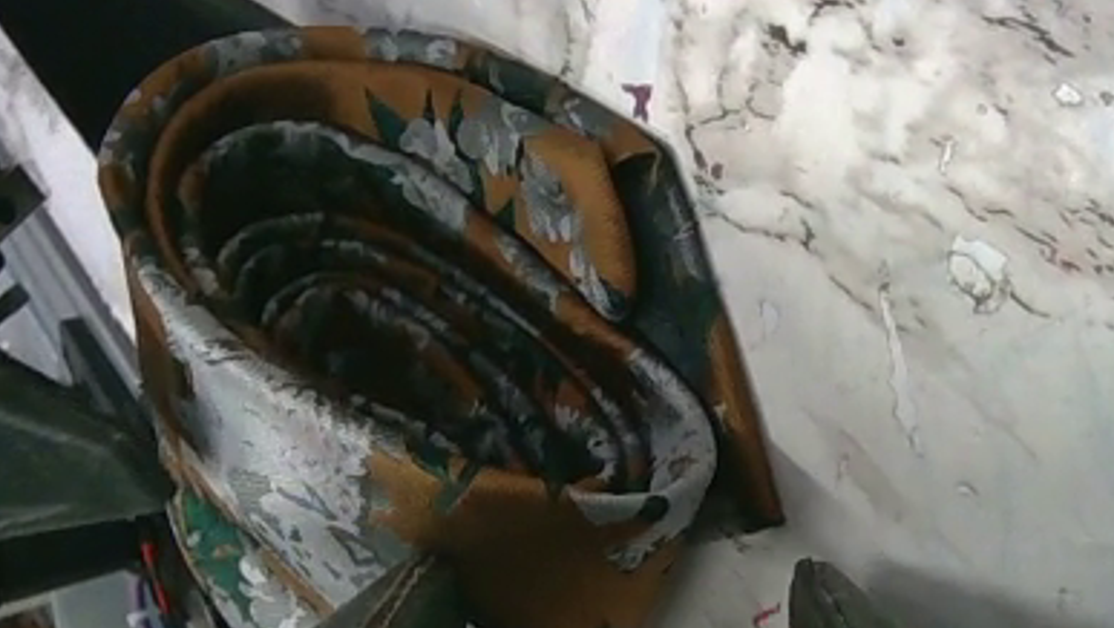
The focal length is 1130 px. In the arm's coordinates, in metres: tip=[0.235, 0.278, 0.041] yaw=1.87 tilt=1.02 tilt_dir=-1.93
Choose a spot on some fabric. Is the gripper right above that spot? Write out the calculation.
Fabric: at (433, 326)
Where the gripper would land: (625, 582)
Error right in the picture: about -0.047 m
Error up in the picture: about 0.026 m
Picture right, in the arm's axes = (cos(yaw), sin(yaw)) = (cos(1.87), sin(1.87)) = (-0.295, 0.956)
Picture up, in the arm's axes = (-sin(yaw), cos(yaw)) = (-0.956, -0.295)
Move = error right * picture right + error up * picture up = -0.047 * (-0.295, 0.956) + 0.026 * (-0.956, -0.295) = (-0.011, -0.053) m
New position = tip + move = (0.235, 0.278) + (-0.011, -0.053) = (0.224, 0.225) m
Distance to move = sqrt((-0.011)^2 + (-0.053)^2) = 0.054 m
Lined up (within 0.02 m)? 0.054 >= 0.02, so no
